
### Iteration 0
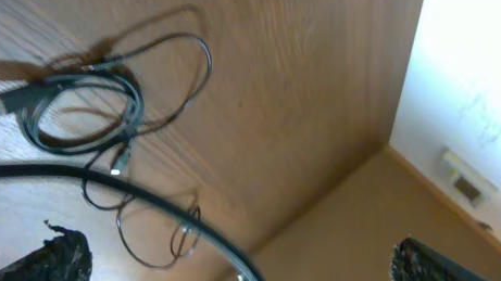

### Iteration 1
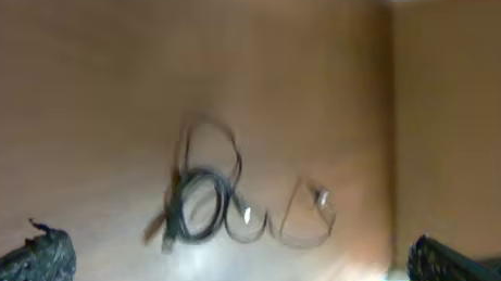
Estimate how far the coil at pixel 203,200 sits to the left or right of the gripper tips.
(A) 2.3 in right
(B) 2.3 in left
B
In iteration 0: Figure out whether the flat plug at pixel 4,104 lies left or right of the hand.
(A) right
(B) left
B
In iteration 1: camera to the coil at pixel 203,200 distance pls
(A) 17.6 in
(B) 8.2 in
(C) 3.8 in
A
